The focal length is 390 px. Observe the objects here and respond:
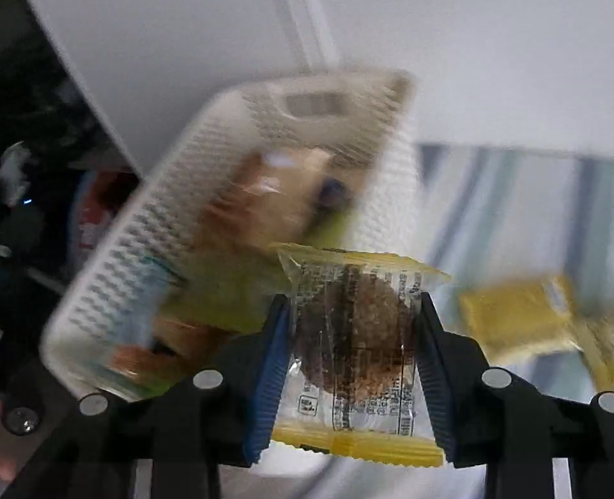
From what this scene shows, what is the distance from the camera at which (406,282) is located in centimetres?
11.8

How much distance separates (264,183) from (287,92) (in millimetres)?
132

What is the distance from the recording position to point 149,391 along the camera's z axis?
24.9cm

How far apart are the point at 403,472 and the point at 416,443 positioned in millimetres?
129

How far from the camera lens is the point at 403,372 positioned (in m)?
0.112

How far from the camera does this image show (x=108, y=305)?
274 millimetres

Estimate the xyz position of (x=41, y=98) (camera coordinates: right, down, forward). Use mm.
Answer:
(-619, -312, 698)

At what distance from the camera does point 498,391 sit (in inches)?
2.87

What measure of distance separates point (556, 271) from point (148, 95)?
0.506 m

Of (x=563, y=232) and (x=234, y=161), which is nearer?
(x=563, y=232)

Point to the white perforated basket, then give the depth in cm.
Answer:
[148, 256], 30.1 cm

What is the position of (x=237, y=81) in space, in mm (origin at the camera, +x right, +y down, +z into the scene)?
(-77, -174, 385)

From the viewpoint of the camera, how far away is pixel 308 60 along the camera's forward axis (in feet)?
1.078

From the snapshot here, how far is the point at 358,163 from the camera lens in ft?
1.147

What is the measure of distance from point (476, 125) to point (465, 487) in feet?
0.947

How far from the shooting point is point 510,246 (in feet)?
0.885

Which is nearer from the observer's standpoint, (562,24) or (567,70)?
(562,24)

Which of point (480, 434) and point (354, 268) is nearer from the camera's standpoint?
point (480, 434)
